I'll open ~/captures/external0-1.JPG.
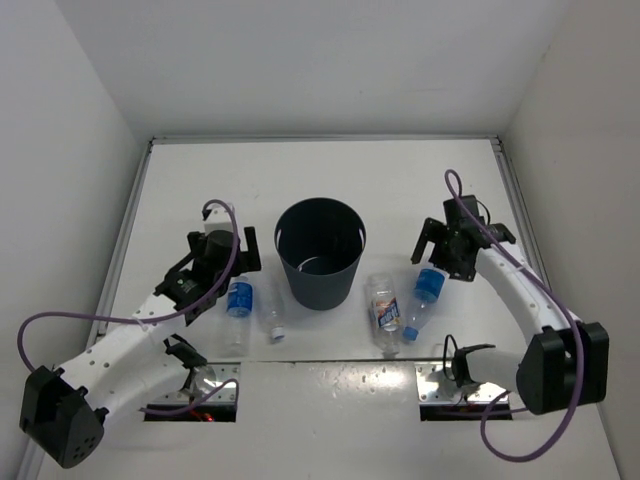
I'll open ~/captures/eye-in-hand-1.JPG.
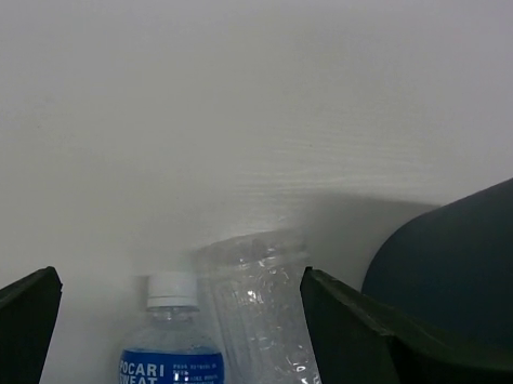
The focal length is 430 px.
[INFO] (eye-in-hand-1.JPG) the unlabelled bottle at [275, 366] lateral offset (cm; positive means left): -5.7
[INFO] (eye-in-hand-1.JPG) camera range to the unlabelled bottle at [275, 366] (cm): 27.5
